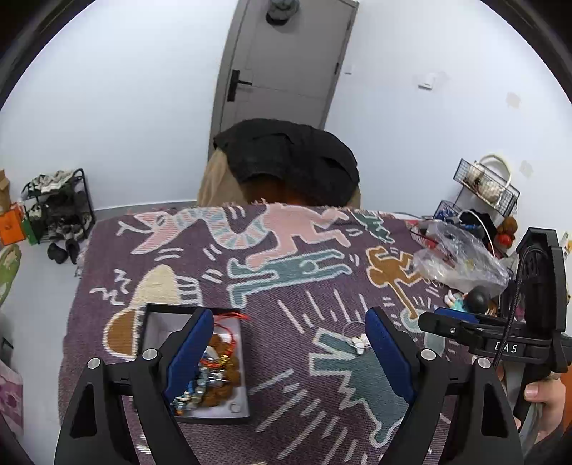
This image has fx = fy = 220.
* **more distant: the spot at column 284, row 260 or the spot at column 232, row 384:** The spot at column 284, row 260
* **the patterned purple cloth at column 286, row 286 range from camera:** 334 millimeters
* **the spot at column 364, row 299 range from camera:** 346 millimeters
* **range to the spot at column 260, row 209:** 438 millimeters
